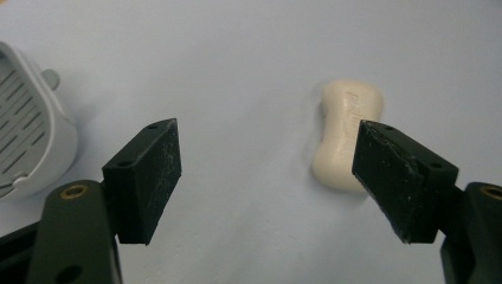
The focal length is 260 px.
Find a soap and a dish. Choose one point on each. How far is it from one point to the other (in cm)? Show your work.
Soap: at (345, 133), depth ≈ 19.5 cm
Dish: at (26, 128), depth ≈ 19.6 cm
Gap in the image plane ≈ 24.4 cm
Depth gap = 19.6 − 19.5 = 0.1 cm
Distance = √(gap in the image plane² + depth gap²) = √(24.4² + 0.1²) = 24.4 cm
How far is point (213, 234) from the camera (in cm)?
20.0
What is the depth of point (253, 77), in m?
0.245
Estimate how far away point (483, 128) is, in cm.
22.6
